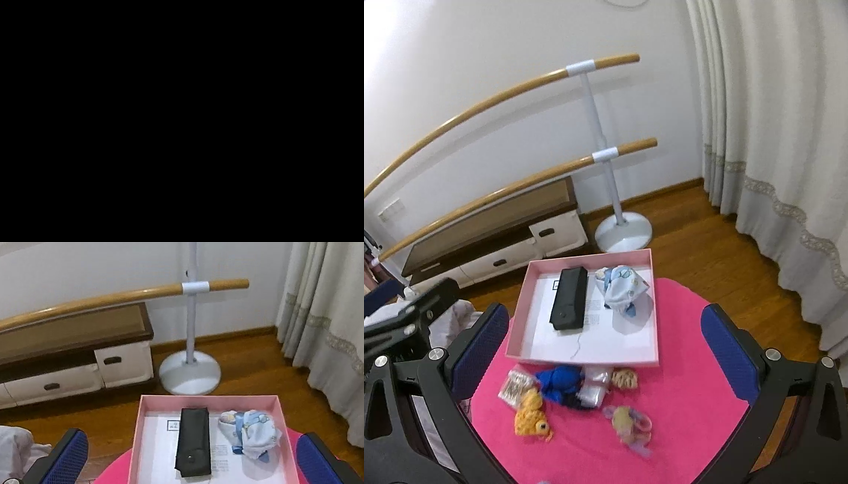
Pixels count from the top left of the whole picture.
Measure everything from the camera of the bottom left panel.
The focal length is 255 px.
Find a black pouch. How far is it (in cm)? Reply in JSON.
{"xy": [193, 444], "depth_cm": 45.3}
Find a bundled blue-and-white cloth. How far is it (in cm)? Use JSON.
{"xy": [250, 434], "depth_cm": 43.6}
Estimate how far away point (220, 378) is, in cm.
154.7
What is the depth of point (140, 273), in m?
1.28
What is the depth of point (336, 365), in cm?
131.4
